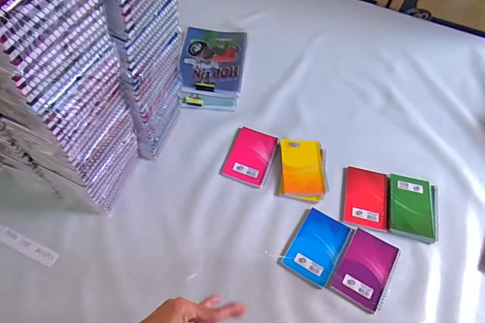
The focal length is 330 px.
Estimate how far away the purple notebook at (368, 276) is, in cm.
58.0
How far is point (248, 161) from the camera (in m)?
0.68
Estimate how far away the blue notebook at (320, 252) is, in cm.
59.3
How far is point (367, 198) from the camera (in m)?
0.65
